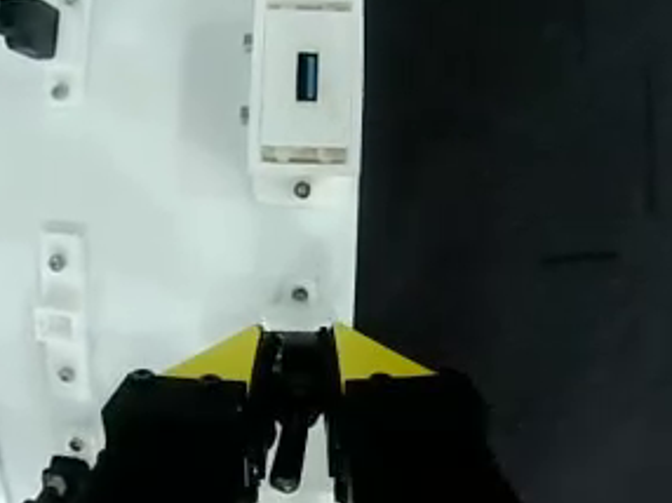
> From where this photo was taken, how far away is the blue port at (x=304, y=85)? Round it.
12 cm or so.
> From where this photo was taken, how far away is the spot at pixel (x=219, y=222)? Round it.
14 cm or so.
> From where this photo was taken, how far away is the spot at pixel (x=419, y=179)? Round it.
15 cm or so.
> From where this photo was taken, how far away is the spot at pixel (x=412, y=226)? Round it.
16 cm or so.
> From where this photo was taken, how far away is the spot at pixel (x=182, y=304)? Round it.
15 cm or so.
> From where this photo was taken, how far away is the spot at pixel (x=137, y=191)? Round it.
14 cm or so.
